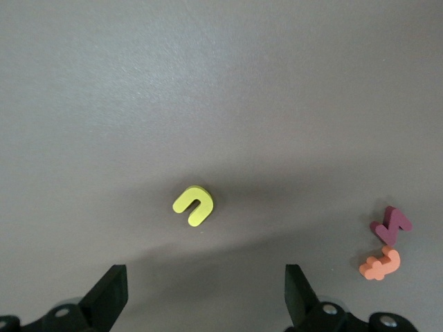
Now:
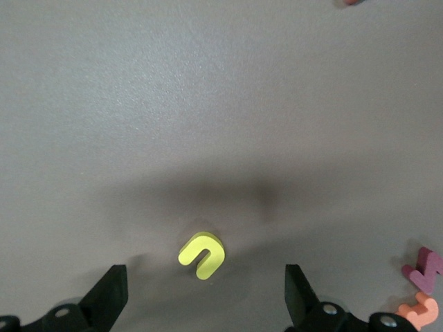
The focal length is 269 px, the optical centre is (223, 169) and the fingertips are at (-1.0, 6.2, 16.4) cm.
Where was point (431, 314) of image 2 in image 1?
[394, 264]
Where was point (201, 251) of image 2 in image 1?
[193, 201]
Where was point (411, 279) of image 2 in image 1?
[378, 234]
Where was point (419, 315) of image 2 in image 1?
[383, 264]
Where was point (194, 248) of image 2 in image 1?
[187, 198]
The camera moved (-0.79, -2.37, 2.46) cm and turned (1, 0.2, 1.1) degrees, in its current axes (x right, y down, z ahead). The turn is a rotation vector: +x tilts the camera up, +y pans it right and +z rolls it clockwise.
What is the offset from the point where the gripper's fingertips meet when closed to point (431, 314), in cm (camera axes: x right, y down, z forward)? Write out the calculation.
Same point in image 1: (394, 264)
Lens distortion: small
Corrected for the turn = (394, 264) rotated by (-1, -0.2, -1.1) degrees = (396, 266)
Disparity in y = 266 − 314 = -48 px
Pixels from centre = 266 − 169 = 97 px
Depth = (focal length × move down − pixels from centre × move ahead) / disparity = (269 × (-2.37) − 97 × 2.46) / (-48) = (-637.53 − 238.62) / (-48) = -876.15 / (-48) = 18.3 cm
Right of the camera = (x − centre x) × depth / focal length = (431 − 223) × 18.3 / 269 = 14.2 cm
Down from the camera = (y − centre y) × depth / focal length = (314 − 169) × 18.3 / 269 = 9.9 cm
From the fingertips = (right, down, depth) − fingertips = (14.2, 9.9, 18.3) − (-1.0, 6.2, 16.4) = (15.2, 3.7, 1.9) cm
Between the fingers? no
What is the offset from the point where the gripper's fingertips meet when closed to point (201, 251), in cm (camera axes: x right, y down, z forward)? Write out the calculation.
Same point in image 1: (193, 201)
Lens distortion: small
Corrected for the turn = (193, 201) rotated by (-1, -0.2, -1.1) degrees = (193, 206)
Disparity in y = 206 − 251 = -45 px
Pixels from centre = 206 − 169 = 37 px
Depth = (focal length × move down − pixels from centre × move ahead) / disparity = (269 × (-2.37) − 37 × 2.46) / (-45) = (-637.53 − 91.02) / (-45) = -728.55 / (-45) = 16.2 cm
Right of the camera = (x − centre x) × depth / focal length = (201 − 223) × 16.2 / 269 = -1.3 cm
Down from the camera = (y − centre y) × depth / focal length = (251 − 169) × 16.2 / 269 = 4.9 cm
From the fingertips = (right, down, depth) − fingertips = (-1.3, 4.9, 16.2) − (-1.0, 6.2, 16.4) = (-0.3, -1.3, -0.2) cm
Between the fingers? maybe
